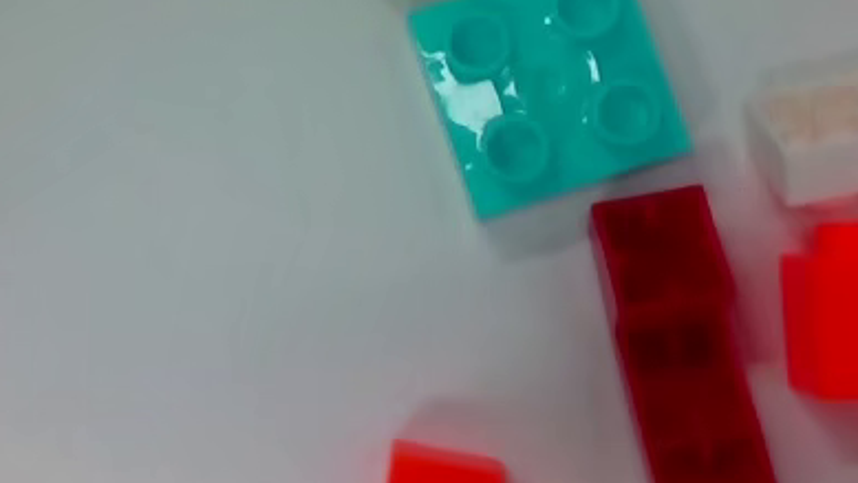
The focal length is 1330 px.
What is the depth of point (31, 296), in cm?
19.8
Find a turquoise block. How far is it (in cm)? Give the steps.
Pixel: (543, 71)
Edge pixels: (441, 119), (652, 46)
Size in pixels = sqrt((652 - 441)**2 + (119 - 46)**2) = 223 px
Real size ~ 3.1 cm
Distance from the camera = focal length * real size / size in pixels = 1330 * 3.1 / 223 = 18.5 cm
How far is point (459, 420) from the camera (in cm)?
19.1
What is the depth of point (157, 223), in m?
0.198
